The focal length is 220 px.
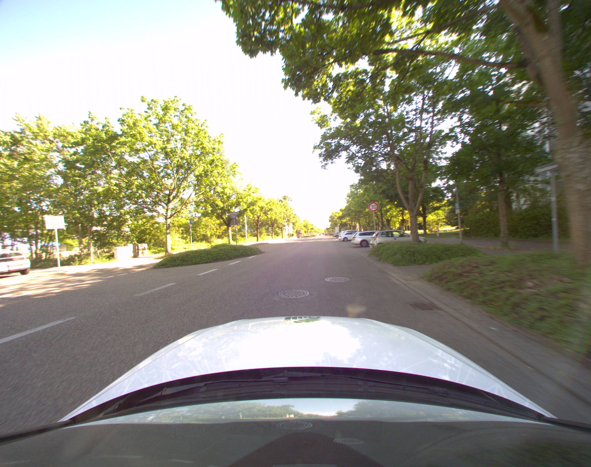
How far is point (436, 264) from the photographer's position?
20.3 feet

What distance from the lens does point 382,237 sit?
15.4 meters

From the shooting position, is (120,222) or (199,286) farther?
(120,222)

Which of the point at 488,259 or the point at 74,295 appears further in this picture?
the point at 74,295

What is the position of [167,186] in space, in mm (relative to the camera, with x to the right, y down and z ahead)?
(-11574, -3956, 19348)

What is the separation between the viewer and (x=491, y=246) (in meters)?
12.1

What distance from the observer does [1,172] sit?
39.4ft

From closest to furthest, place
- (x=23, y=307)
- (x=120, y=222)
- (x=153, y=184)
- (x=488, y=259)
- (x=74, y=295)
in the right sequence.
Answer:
(x=488, y=259) < (x=23, y=307) < (x=74, y=295) < (x=120, y=222) < (x=153, y=184)

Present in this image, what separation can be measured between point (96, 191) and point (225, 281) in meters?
14.4

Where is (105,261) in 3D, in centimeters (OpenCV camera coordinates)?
(-1359, 206, 1549)

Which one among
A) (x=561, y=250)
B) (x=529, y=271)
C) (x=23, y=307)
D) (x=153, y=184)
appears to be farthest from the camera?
(x=153, y=184)

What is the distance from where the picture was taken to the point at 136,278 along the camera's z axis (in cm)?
933

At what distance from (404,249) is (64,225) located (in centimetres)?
1782

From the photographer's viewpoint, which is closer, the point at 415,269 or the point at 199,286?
the point at 199,286

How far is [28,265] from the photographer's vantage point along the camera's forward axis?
1247cm

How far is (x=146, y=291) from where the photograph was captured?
6.55 m

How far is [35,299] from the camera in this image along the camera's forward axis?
6.42m

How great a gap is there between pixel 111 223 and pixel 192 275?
11.9 meters

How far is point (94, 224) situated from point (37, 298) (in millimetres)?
11724

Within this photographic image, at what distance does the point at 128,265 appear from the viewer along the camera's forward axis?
13642 mm

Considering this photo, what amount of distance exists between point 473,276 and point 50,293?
39.3ft

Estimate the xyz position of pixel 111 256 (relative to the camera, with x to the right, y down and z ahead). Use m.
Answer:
(-14.03, 1.76, 16.52)

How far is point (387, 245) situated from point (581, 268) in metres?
7.66
